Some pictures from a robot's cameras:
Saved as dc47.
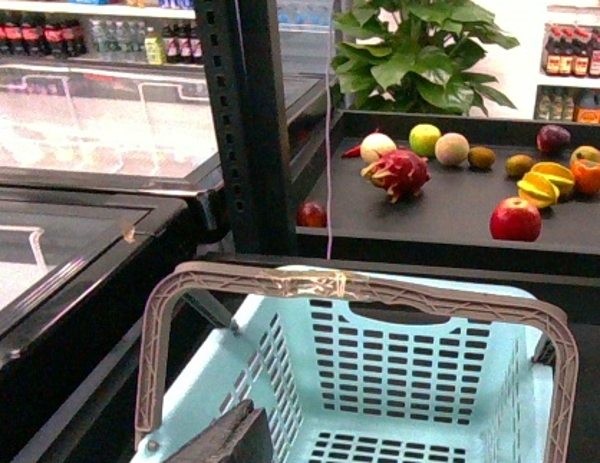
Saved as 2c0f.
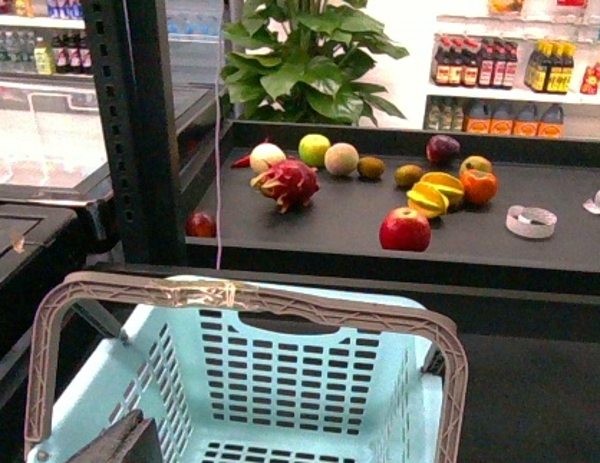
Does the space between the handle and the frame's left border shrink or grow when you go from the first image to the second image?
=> Shrink.
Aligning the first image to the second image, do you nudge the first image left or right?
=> Left.
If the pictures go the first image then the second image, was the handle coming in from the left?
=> No.
